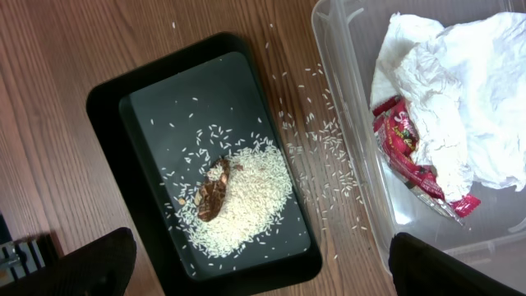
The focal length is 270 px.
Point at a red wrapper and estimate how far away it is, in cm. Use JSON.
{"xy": [393, 127], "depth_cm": 26.6}
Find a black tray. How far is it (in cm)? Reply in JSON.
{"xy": [141, 150], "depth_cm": 32.2}
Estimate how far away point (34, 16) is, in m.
0.315
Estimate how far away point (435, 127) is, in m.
0.249
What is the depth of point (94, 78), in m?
0.318
